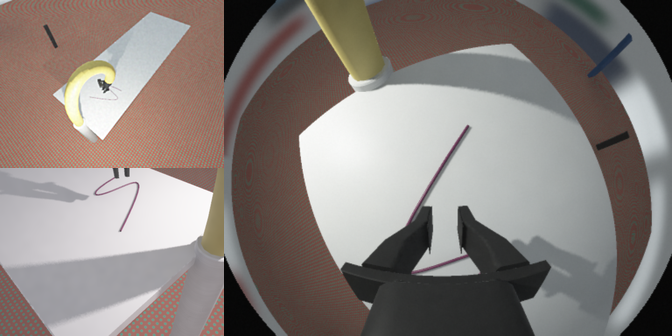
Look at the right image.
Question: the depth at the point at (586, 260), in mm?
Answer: 180 millimetres

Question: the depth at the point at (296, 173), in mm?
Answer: 856 millimetres

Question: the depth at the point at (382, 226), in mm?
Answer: 182 millimetres

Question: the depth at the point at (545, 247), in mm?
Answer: 186 millimetres

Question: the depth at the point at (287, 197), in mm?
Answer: 802 millimetres

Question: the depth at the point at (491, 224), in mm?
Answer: 191 millimetres

